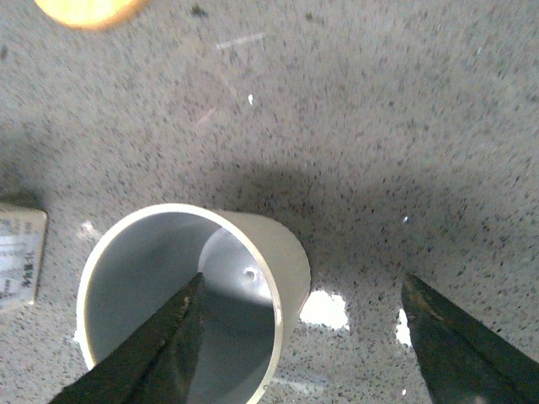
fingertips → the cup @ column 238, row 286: 5 in
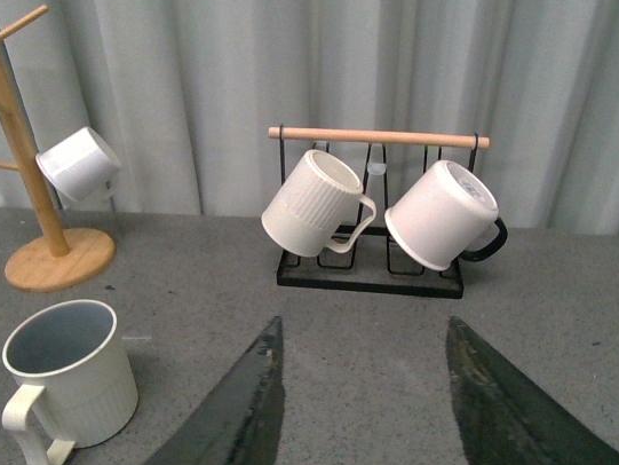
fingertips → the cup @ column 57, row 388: 12 in
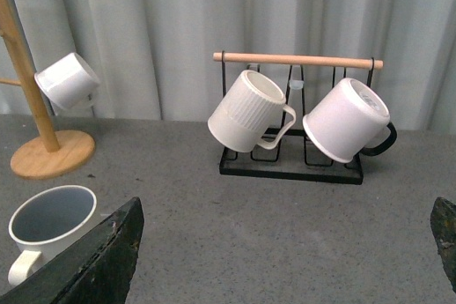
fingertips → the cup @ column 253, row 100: 15 in
